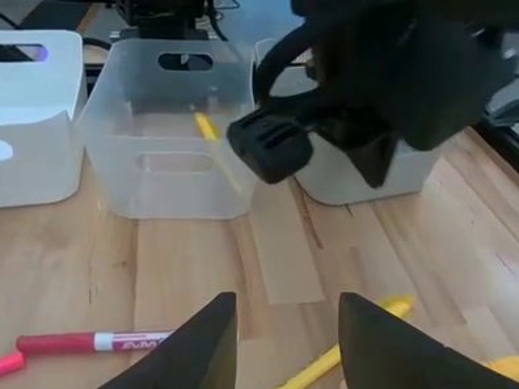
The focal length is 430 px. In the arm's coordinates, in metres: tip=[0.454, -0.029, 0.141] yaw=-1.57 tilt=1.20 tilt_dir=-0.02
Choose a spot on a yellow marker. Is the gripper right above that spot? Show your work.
Yellow marker: pixel (323, 363)
Where the gripper would land: below the picture
Gap right in the picture ≈ 0.042 m
Gap up in the picture ≈ 0.076 m
Picture right, in the arm's axes = (cos(yaw), sin(yaw)) = (cos(-1.57), sin(-1.57)) = (0.001, -1.000)
Picture up, in the arm's axes = (-sin(yaw), cos(yaw)) = (1.000, 0.001)
Move = gap right × picture right + gap up × picture up = 0.042 × (0.001, -1.000) + 0.076 × (1.000, 0.001) = (0.076, -0.042) m
Target = tip + move = (0.454, -0.029) + (0.076, -0.042) = (0.530, -0.071) m
Distance to move = √(0.076² + (-0.042)²) = 0.087 m
Lined up (within 0.02 m)? 0.087 ≥ 0.02, so no
